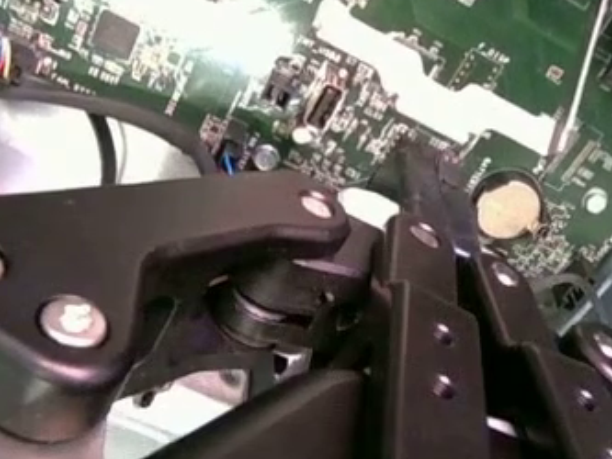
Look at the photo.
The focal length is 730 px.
From the viewpoint of this photo, point x=96, y=221 is 0.088 m away.
From the viewpoint of this photo, point x=333, y=384 is 0.086 m away.
From the viewpoint of this photo, point x=46, y=294 is 0.074 m away.
